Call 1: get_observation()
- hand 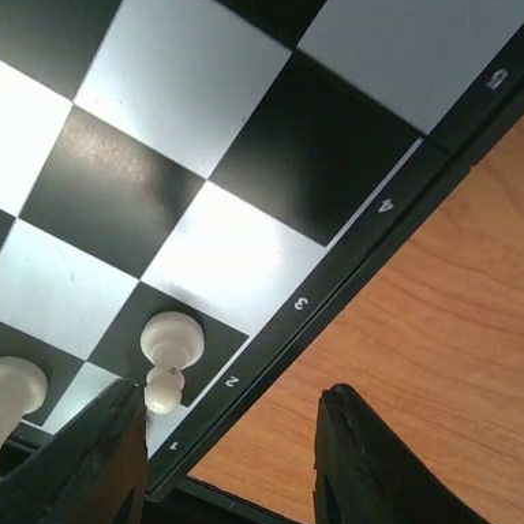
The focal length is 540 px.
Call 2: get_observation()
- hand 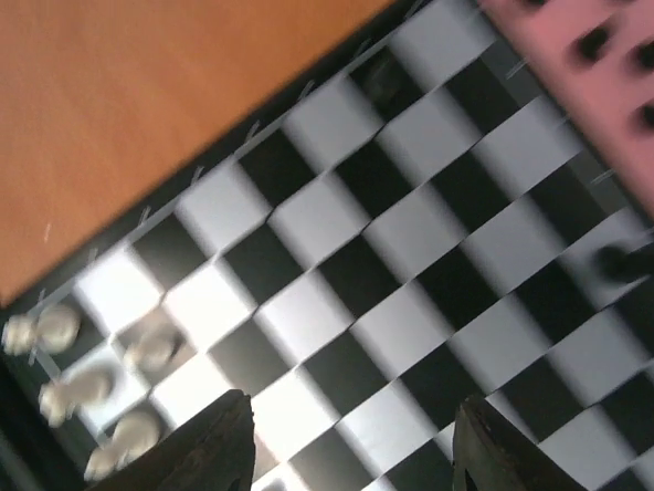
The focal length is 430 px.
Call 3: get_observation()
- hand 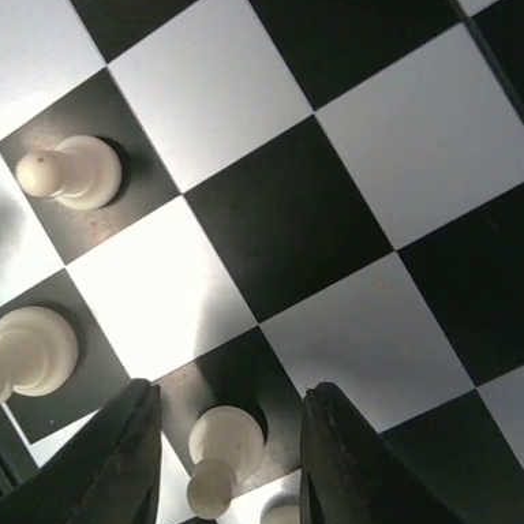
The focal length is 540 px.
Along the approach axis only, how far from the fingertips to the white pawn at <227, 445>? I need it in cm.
0.7 centimeters.
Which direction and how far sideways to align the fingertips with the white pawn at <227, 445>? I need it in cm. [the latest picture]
Left: 0.2 centimeters.
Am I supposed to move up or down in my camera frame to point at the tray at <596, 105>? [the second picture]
Up.
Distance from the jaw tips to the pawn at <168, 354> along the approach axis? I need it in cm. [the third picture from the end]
3.0 centimeters.
